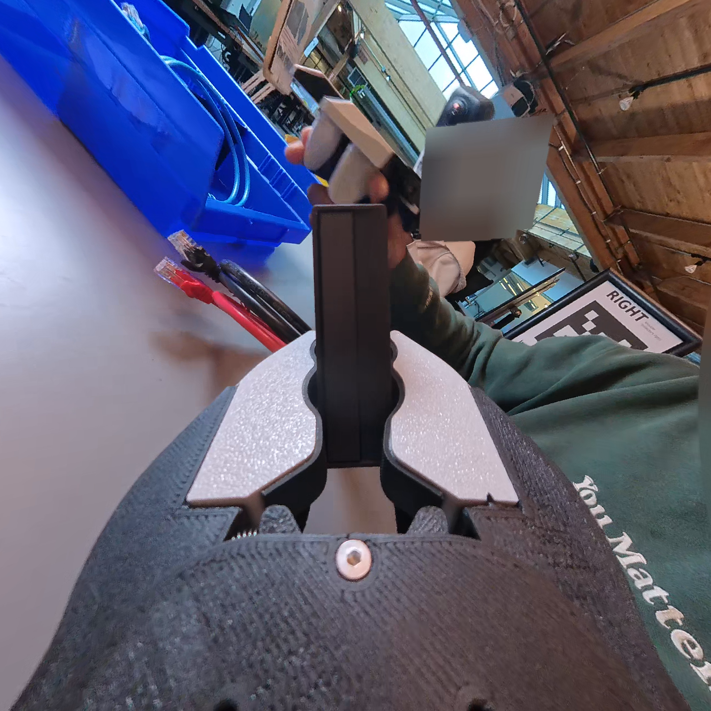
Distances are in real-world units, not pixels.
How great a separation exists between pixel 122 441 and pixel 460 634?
15.9 centimetres

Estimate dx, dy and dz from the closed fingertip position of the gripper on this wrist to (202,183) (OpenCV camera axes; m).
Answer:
(-0.114, -0.120, 0.078)

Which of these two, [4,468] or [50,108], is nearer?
[4,468]

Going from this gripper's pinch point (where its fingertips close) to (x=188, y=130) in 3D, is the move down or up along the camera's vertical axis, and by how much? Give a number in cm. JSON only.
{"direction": "up", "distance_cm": 15.0}

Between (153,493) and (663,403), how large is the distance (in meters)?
0.39

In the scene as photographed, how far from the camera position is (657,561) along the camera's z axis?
0.663 feet

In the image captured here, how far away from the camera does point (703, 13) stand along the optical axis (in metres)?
2.31

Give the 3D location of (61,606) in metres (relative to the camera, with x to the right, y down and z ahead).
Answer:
(-0.098, 0.083, 0.099)

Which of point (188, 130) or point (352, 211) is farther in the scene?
point (188, 130)

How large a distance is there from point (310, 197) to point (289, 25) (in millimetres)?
920

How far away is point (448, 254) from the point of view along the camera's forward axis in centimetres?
114.6

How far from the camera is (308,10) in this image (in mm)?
894

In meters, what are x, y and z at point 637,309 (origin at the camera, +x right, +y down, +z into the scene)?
(0.616, -0.102, 0.652)

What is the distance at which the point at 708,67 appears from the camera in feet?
8.11

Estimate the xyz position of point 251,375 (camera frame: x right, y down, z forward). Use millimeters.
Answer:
(-34, 7, 98)

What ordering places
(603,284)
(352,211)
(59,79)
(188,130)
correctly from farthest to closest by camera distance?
(603,284) → (59,79) → (188,130) → (352,211)

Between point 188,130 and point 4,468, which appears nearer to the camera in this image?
point 4,468

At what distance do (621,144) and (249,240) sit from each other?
5429mm

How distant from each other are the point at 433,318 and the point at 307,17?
1130mm

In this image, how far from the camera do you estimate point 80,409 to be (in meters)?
0.14

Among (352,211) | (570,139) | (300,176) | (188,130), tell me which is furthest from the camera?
(570,139)

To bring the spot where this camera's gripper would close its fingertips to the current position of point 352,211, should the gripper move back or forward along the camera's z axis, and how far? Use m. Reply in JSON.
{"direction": "back", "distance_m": 0.052}

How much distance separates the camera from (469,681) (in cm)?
3.8

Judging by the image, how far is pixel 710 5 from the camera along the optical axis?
88.61 inches

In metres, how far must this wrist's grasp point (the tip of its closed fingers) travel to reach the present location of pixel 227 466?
0.09

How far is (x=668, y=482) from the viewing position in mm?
230

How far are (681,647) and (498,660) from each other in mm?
248
